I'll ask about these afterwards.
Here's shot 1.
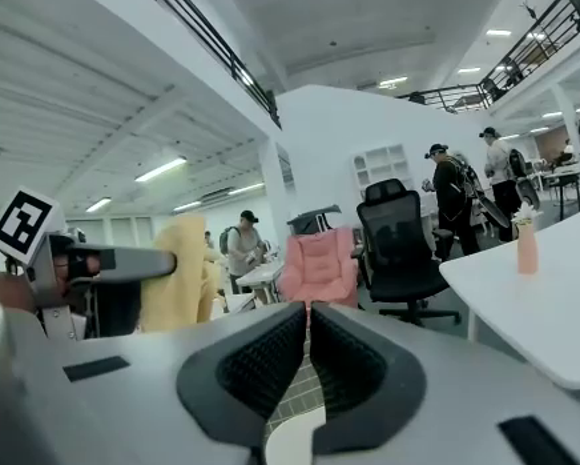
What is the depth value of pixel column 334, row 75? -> 5.76 m.
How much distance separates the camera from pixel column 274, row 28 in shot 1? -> 3.63 m or so.
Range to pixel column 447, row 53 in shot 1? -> Looks like 3.99 m.
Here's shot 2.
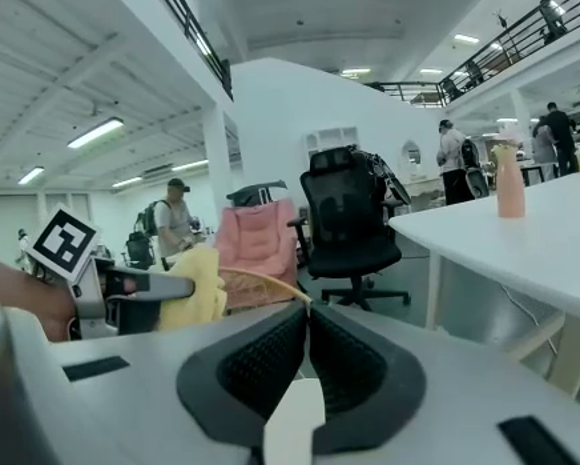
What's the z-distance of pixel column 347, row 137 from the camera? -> Its depth is about 3.06 m.
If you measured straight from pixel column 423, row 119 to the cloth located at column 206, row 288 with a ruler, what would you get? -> Straight line: 4.61 m.
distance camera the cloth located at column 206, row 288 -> The depth is 0.26 m.
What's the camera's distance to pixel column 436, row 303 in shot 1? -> Depth: 1.51 m.
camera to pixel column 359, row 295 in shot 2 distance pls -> About 1.24 m.
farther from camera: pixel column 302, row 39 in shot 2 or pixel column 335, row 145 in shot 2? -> Probably pixel column 302, row 39 in shot 2.
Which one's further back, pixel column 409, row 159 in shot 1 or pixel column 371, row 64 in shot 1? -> That's pixel column 371, row 64 in shot 1.
